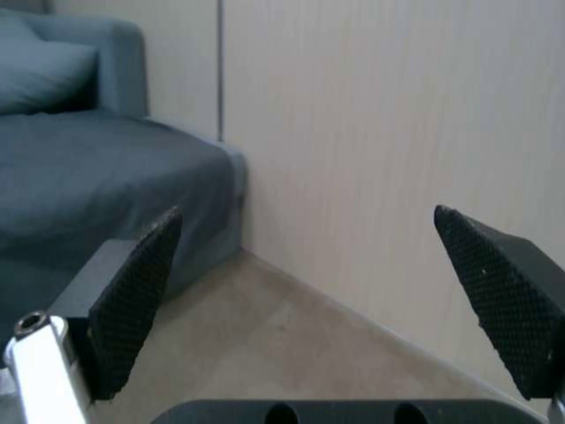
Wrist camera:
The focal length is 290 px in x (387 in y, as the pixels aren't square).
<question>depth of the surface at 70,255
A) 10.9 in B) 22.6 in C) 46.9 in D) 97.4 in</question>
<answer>B</answer>
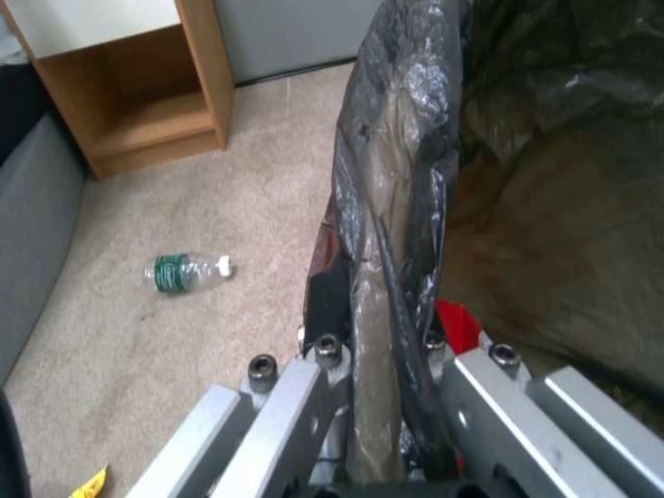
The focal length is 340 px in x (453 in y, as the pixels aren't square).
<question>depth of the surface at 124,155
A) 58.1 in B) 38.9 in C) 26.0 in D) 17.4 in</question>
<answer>B</answer>
